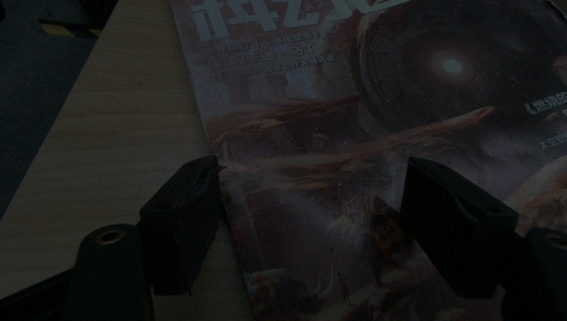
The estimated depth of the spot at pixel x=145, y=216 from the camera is 0.064 m.
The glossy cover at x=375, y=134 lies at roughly 0.125 m from the camera.
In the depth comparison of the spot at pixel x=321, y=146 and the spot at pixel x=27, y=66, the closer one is the spot at pixel x=321, y=146.
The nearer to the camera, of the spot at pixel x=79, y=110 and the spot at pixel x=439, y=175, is the spot at pixel x=439, y=175.
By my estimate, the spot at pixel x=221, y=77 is 0.133 m from the camera.
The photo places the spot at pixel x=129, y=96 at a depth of 0.127 m.
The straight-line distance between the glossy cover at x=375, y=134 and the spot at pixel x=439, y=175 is 0.048 m.
